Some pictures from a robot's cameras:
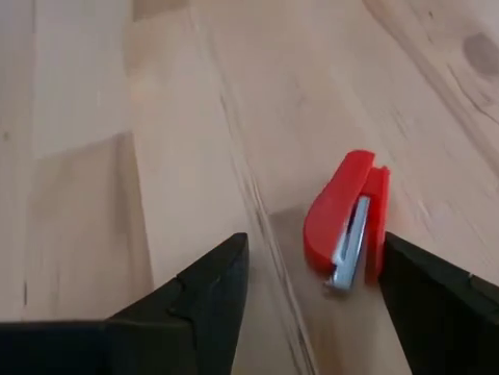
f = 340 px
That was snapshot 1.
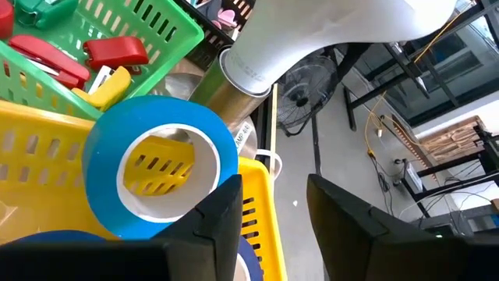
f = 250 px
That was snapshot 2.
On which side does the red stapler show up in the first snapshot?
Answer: right
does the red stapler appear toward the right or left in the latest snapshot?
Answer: left
